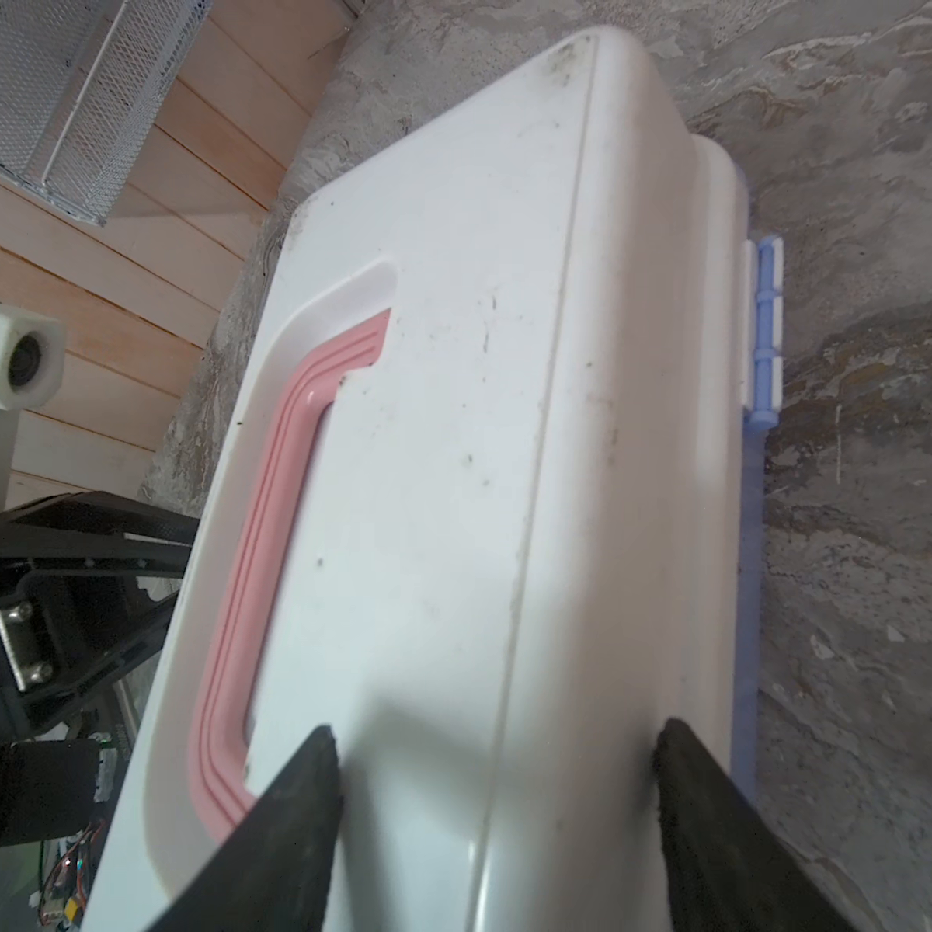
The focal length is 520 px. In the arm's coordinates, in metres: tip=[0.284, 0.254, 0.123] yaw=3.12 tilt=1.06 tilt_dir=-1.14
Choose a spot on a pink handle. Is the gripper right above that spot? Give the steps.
Pink handle: at (216, 742)
Going straight down, the gripper lands at: (482, 754)
Error right in the picture ~ -0.078 m
Error up in the picture ~ 0.001 m
Picture right, in the arm's axes = (cos(yaw), sin(yaw)) = (cos(3.12), sin(3.12)) = (-1.000, 0.022)
Picture up, in the arm's axes = (-sin(yaw), cos(yaw)) = (-0.022, -1.000)
Move = error right * picture right + error up * picture up = -0.078 * (-1.000, 0.022) + 0.001 * (-0.022, -1.000) = (0.078, -0.003) m
Goal = tip + move = (0.284, 0.254) + (0.078, -0.003) = (0.362, 0.251) m
Length of the move = sqrt(0.078**2 + (-0.003)**2) = 0.078 m
Lined up (within 0.02 m)? 0.078 >= 0.02, so no
